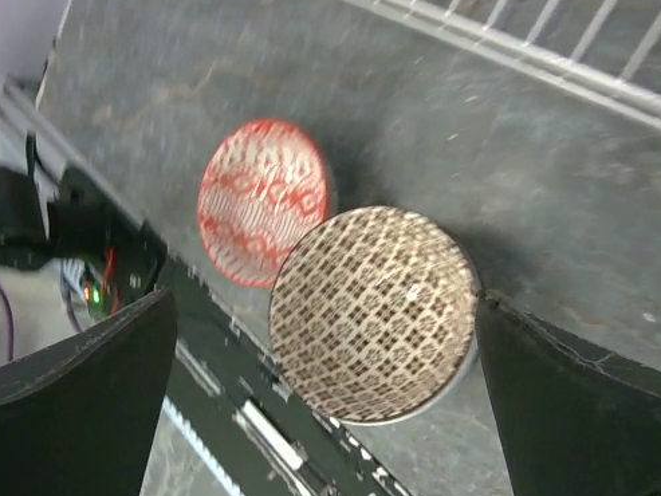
Estimate the distance from the camera to the spot at (444, 330). 25.6 cm.
Estimate the distance from the camera to the spot at (487, 441). 33.0 cm.
Does the spot at (633, 165) or the spot at (207, 119) sit farther from the camera? The spot at (207, 119).
The spot at (645, 14): more than 55 cm from the lens or not? (yes/no) No.
Estimate the camera's range to the spot at (217, 66). 47.7 cm.
Roughly how far is the spot at (272, 232) from the spot at (487, 441) in the actual scene? 21.6 cm.
